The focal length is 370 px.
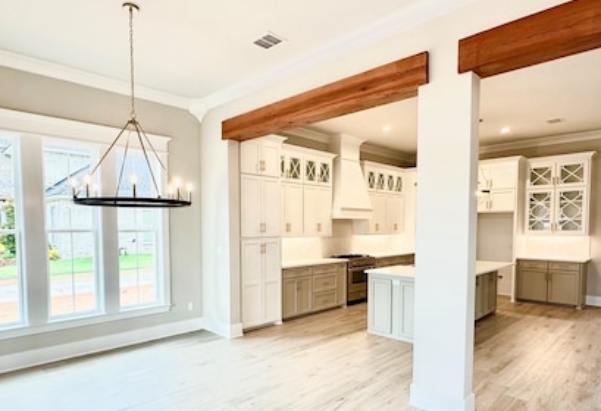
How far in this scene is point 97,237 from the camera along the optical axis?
174 inches

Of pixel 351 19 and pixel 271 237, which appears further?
pixel 271 237

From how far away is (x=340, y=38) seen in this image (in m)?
3.43

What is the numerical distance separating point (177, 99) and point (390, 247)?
5.60m

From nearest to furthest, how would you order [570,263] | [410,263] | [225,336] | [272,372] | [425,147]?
[425,147] → [272,372] → [225,336] → [570,263] → [410,263]

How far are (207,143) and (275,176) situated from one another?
1.09 metres

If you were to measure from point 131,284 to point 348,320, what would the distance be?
3210mm

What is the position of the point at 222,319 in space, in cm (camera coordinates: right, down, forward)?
(-107, 157, 501)

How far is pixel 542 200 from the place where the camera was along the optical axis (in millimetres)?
7160

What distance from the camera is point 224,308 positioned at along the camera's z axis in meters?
4.99

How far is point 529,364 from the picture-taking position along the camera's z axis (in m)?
3.94

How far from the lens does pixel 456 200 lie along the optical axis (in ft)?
9.09

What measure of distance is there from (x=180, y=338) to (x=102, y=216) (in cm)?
187

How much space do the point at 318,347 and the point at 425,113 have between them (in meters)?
3.03

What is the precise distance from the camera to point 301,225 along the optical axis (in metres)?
6.37

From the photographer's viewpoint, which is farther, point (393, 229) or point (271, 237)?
point (393, 229)

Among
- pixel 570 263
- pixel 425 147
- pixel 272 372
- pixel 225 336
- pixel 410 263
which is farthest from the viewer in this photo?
pixel 410 263

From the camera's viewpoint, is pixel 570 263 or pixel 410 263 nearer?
pixel 570 263

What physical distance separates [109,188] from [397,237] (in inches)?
244

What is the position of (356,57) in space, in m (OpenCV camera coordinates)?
(0.51, -1.35, 3.42)

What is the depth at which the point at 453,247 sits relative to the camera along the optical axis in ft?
9.12

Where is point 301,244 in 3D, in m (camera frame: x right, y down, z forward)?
(0.03, 0.73, 6.77)

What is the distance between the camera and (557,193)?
22.9 ft
